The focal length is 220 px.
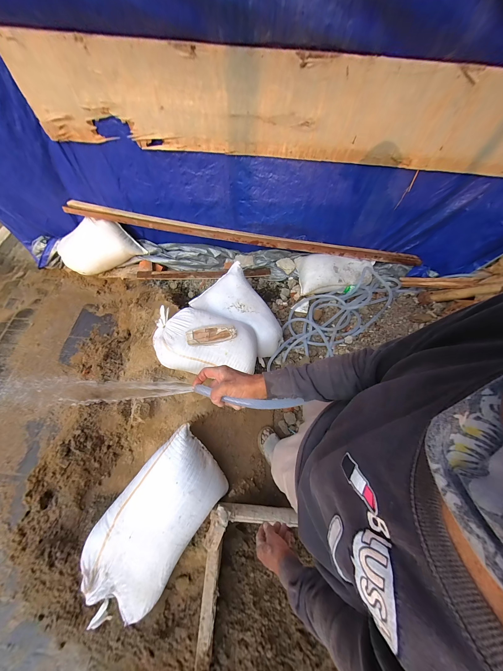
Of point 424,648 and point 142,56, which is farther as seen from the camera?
point 142,56

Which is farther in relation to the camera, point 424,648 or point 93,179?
point 93,179

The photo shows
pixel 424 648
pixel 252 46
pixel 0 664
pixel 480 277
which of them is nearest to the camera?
pixel 424 648

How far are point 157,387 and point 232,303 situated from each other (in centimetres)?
85.9

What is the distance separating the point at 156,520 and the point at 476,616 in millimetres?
950

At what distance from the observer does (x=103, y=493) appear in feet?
3.173

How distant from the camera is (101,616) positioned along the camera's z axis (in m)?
0.818

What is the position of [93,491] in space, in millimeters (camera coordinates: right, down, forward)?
(-698, 688, 963)

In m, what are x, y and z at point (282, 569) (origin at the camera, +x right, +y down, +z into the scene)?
(0.062, 0.466, 0.433)

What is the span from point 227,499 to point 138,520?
0.339m

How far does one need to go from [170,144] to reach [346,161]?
0.908 meters

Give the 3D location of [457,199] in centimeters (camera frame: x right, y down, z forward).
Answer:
(120.7, -79.7, 127.8)

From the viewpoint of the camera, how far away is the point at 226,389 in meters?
0.425

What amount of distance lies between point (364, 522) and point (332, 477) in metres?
0.067

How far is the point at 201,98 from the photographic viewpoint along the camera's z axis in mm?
944

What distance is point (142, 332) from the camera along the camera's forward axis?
4.090 ft

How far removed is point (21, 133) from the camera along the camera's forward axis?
1.074 metres

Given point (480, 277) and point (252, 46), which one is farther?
point (480, 277)

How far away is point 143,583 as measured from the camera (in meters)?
0.809

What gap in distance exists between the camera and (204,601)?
2.512 feet

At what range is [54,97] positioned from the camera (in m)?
0.974

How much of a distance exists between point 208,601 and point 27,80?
218.0 centimetres

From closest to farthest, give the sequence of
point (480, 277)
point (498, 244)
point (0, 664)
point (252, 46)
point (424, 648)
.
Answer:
point (424, 648), point (252, 46), point (0, 664), point (498, 244), point (480, 277)
